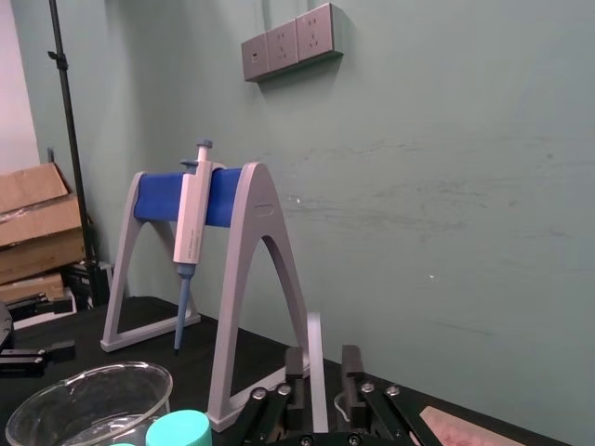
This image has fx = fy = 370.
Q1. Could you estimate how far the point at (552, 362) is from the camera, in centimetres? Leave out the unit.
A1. 55.7

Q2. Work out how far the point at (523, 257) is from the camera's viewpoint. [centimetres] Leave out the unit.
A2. 56.3

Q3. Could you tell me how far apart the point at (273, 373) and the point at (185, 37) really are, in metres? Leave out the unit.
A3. 0.998

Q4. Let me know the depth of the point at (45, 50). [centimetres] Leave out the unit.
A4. 190.4

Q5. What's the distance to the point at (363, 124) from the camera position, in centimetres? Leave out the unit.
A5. 71.5

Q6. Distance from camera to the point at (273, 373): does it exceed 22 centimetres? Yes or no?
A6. yes

